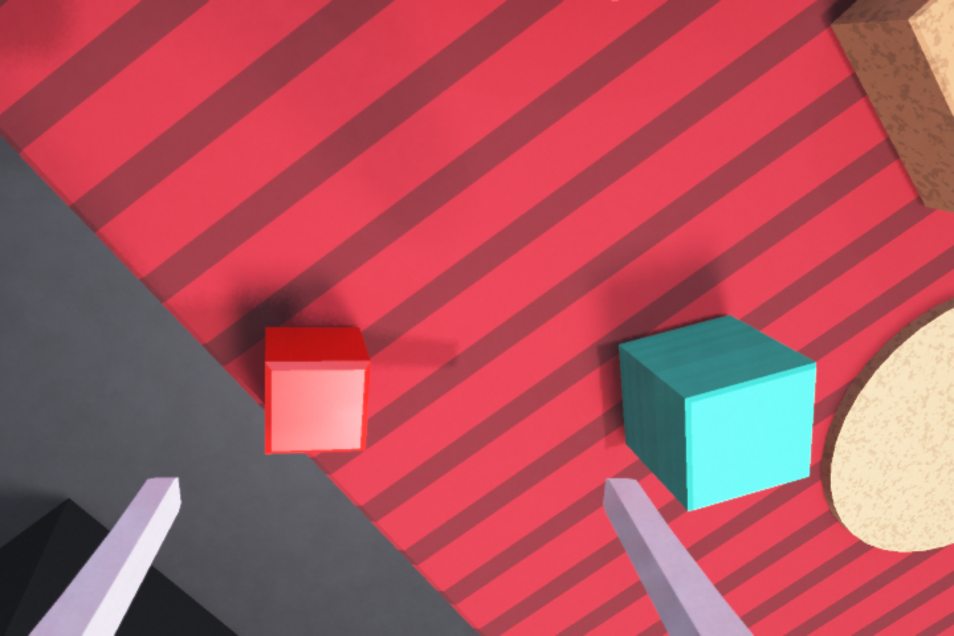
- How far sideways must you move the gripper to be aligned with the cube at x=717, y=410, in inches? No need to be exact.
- 3 inches right
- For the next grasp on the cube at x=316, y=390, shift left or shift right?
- Left
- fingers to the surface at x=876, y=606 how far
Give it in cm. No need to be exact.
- 23 centimetres
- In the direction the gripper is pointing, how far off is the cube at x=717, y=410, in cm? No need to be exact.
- 4 centimetres
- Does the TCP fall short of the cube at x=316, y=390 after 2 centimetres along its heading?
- Yes
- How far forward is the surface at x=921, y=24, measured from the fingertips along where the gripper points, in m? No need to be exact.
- 0.05 metres
